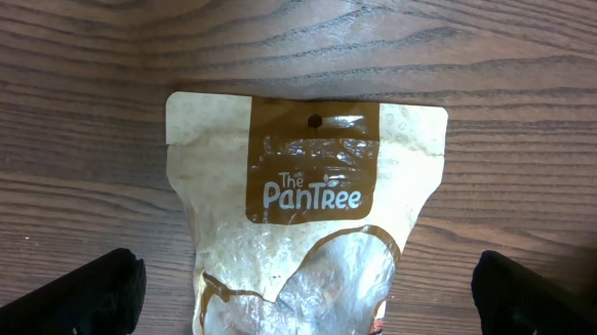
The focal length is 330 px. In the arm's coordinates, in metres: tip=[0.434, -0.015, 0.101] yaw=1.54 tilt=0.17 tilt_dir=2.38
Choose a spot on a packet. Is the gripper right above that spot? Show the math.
Packet: at (304, 177)
Spot straight below the gripper: (278, 166)
Gap right in the image: about 0.013 m
Gap up in the image: about -0.007 m
Image right, in the arm's axes = (cos(yaw), sin(yaw)) = (cos(1.54), sin(1.54)) = (0.031, 1.000)
Image up, in the arm's axes = (-sin(yaw), cos(yaw)) = (-1.000, 0.031)
Move = gap right * image right + gap up * image up = 0.013 * (0.031, 1.000) + (-0.007) * (-1.000, 0.031) = (0.007, 0.013) m
Goal = tip + move = (0.434, -0.015) + (0.007, 0.013) = (0.441, -0.002) m
Length of the move = sqrt(0.007^2 + 0.013^2) = 0.015 m
Lined up (within 0.02 m)? 0.015 < 0.02, so yes
